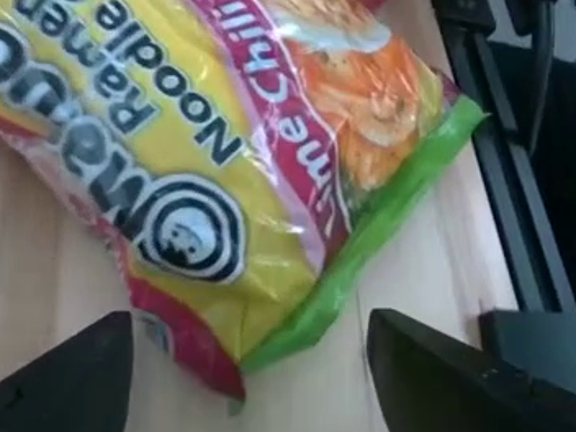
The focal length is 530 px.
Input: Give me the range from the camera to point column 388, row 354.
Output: 0.099 m
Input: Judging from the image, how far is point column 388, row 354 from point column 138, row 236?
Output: 0.052 m
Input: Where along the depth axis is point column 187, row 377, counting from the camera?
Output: 0.120 m
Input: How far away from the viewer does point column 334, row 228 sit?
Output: 0.123 m
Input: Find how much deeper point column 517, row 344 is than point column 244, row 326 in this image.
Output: 0.043 m
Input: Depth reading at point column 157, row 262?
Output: 0.103 m
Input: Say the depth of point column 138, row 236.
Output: 0.102 m
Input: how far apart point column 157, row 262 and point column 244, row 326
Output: 0.023 m
